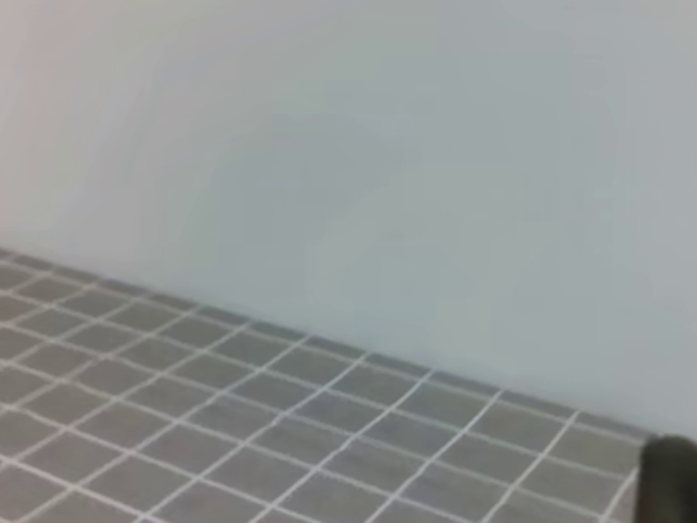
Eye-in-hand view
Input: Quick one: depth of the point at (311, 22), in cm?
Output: 63.4 cm
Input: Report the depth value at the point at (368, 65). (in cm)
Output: 62.3 cm
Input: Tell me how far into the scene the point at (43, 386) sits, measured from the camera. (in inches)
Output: 25.1 in
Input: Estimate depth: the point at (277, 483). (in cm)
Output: 53.8 cm
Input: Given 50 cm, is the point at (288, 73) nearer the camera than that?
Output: no
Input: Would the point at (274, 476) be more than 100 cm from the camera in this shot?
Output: no
